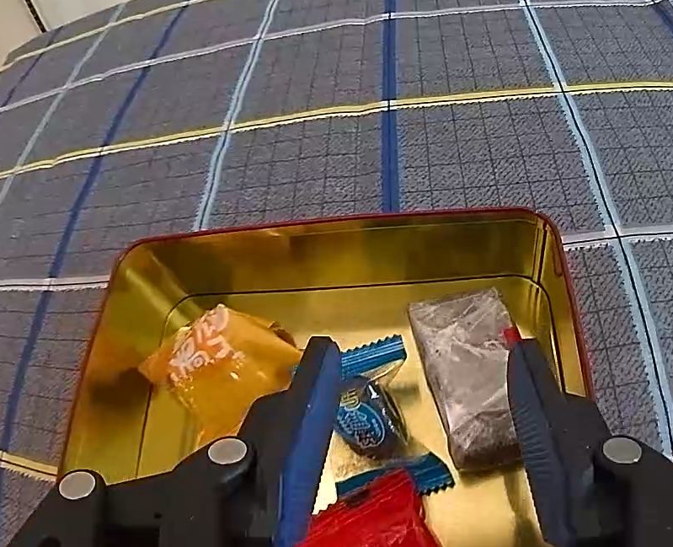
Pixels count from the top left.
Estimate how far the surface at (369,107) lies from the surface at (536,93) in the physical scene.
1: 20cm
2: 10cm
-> 2
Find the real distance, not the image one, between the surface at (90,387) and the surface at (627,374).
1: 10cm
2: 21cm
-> 2
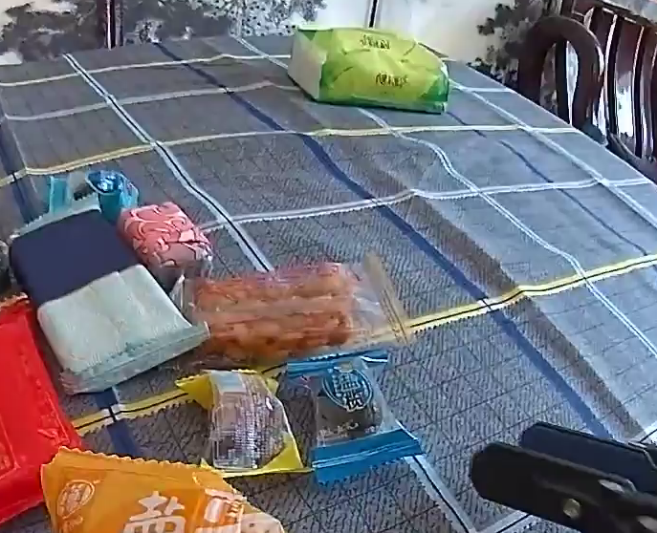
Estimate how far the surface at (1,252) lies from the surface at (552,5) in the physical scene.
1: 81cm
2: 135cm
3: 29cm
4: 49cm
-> 2
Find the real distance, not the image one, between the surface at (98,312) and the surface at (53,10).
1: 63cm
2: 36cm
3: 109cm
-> 1
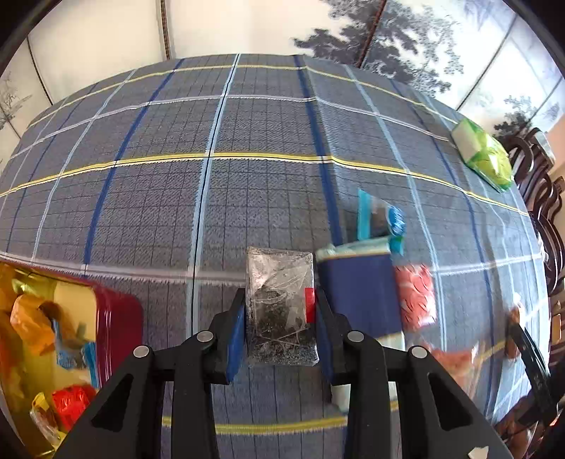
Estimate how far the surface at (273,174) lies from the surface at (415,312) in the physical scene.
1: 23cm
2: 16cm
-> 2
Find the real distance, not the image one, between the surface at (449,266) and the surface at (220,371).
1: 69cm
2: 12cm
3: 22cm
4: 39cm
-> 3
